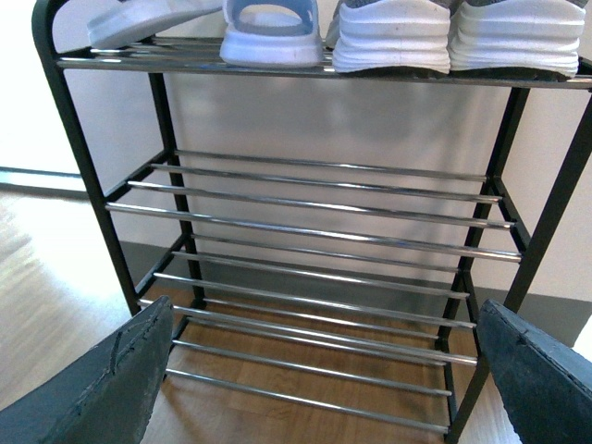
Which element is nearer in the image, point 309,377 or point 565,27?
point 565,27

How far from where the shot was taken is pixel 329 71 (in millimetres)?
301

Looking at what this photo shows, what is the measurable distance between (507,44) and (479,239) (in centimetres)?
38.5

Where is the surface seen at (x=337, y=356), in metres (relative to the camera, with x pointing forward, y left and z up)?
(0.698, -0.077, -0.247)

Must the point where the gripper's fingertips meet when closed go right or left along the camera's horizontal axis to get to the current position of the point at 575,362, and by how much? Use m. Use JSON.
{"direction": "right", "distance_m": 0.049}

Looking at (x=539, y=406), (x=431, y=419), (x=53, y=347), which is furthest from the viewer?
(x=53, y=347)

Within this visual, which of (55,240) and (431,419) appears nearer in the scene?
(431,419)

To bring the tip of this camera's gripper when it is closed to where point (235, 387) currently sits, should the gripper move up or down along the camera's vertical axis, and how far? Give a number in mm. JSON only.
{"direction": "down", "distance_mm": 259}

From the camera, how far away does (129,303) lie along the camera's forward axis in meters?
0.57

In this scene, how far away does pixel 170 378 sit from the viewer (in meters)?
0.67

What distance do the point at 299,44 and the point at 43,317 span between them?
0.84 metres

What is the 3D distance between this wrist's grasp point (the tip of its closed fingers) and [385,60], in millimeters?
236

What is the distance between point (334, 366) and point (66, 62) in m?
0.61

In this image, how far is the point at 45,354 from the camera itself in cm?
72.2

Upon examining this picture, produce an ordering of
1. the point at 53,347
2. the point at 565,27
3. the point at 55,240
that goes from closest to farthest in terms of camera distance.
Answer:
1. the point at 565,27
2. the point at 53,347
3. the point at 55,240

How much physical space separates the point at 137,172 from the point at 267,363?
41.2 centimetres

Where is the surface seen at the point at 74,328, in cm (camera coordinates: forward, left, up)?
(78.4, 47.7, -22.0)

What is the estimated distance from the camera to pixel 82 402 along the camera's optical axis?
2.46 inches

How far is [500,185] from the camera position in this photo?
504 millimetres

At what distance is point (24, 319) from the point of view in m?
0.81

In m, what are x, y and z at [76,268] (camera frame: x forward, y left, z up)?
(0.973, 0.586, -0.113)

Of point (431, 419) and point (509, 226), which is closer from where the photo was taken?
point (509, 226)

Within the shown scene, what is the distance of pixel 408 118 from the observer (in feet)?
1.75

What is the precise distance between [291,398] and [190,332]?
10.22 inches

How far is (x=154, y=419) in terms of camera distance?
0.61 meters

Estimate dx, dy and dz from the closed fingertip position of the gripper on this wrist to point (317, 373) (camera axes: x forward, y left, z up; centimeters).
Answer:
(57.2, -3.1, -24.7)

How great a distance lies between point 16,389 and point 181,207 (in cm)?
44.0
